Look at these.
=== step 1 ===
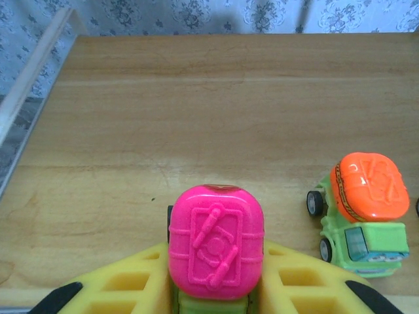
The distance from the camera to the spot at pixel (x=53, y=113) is 17 centimeters.
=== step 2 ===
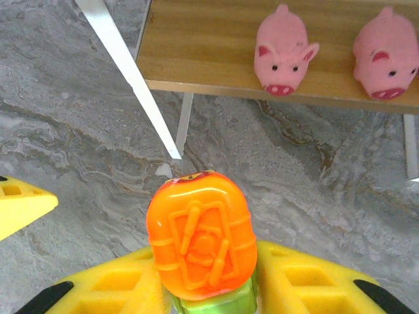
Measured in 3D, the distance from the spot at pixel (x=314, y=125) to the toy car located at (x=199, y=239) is 30 centimeters.
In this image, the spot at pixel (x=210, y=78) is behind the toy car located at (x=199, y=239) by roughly 10 centimeters.
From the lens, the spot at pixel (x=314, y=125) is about 32 centimeters away.
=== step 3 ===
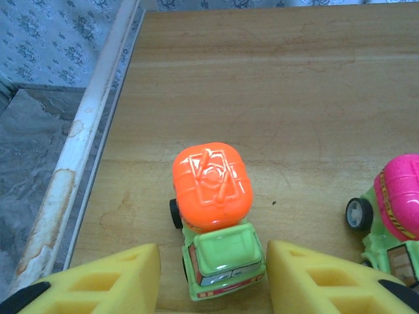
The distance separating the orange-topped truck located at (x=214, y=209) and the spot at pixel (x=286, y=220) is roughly 5 centimeters.
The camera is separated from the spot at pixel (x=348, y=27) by 16 centimeters.
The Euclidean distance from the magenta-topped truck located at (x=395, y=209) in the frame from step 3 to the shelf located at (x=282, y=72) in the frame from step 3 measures 10 centimeters.
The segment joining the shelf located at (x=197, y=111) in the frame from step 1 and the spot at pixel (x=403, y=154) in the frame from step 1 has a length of 13 centimeters.
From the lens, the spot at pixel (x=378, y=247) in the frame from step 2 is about 28 centimeters away.
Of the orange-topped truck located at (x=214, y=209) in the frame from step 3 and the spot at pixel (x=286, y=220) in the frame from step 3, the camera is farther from the spot at pixel (x=286, y=220) in the frame from step 3.
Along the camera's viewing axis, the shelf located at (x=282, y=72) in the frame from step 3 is 15 centimeters out.
